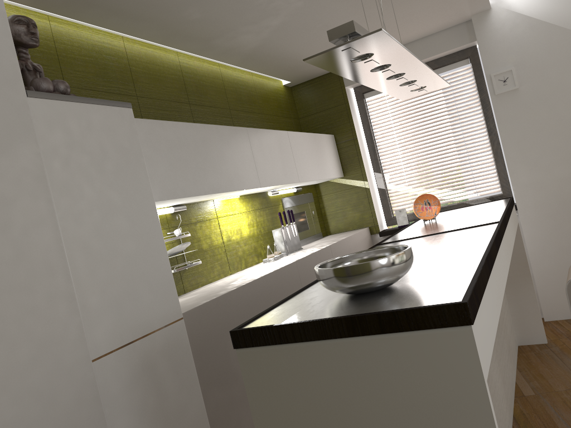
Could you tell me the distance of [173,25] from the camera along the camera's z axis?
295 cm

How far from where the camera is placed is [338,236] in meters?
4.64

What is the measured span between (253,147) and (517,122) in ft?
7.47

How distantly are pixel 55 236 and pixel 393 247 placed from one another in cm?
119

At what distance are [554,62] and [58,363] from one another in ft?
13.4

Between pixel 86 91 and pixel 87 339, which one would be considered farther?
pixel 86 91

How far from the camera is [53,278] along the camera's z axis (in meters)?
1.74

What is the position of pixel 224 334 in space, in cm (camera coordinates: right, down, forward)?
(-31, 62, 253)

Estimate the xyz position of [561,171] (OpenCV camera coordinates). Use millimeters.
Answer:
(2242, -342, 4021)

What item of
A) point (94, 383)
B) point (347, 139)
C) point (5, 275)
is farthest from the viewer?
point (347, 139)

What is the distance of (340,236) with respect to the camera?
456cm

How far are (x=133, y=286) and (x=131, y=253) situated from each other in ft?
0.45

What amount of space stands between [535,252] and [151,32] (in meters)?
3.46

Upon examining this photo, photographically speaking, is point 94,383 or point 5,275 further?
point 94,383

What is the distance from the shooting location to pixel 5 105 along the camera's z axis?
1716 mm

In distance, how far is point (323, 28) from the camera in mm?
3608

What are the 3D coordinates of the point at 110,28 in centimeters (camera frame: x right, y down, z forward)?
(-99, -105, 278)

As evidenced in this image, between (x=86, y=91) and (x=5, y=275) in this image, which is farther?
(x=86, y=91)

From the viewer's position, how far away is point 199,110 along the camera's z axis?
11.7 ft

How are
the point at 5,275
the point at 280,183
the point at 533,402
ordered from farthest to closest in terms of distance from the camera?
the point at 280,183 > the point at 533,402 > the point at 5,275

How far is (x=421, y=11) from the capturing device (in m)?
3.78

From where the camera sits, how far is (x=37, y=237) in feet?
5.64

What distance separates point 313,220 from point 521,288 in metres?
1.94
